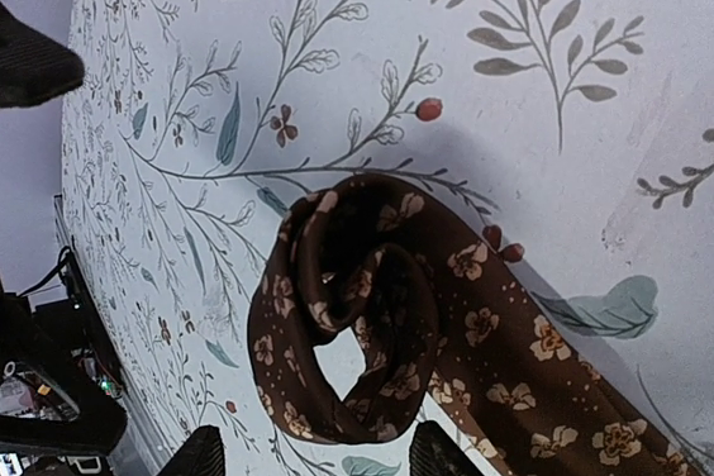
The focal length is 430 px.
The distance from the fingertips to the fabric located at <195, 13> is 0.182 m.
The estimated depth of the cloth located at <375, 260> from the camera is 0.097 m.
The left/right gap between the gripper fingers and the cloth located at <375, 260> measures 0.013 m right.
Relative to where the jaws point in the wrist view, the cloth located at <375, 260> is 0.038 m up.
